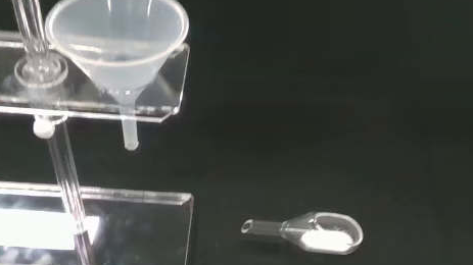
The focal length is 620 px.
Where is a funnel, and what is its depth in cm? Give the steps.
Pixel: (116, 38)
Endpoints: (91, 79), (185, 12)
Span in the image = sqrt((185 - 91)^2 + (79 - 12)^2) = 115 px
True span: about 7.4 cm
Distance = focal length * true span / span in the image = 620 * 7.4 / 115 = 39.9 cm
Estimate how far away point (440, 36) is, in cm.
79.3
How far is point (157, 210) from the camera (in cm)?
57.6
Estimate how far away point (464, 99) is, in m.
0.71
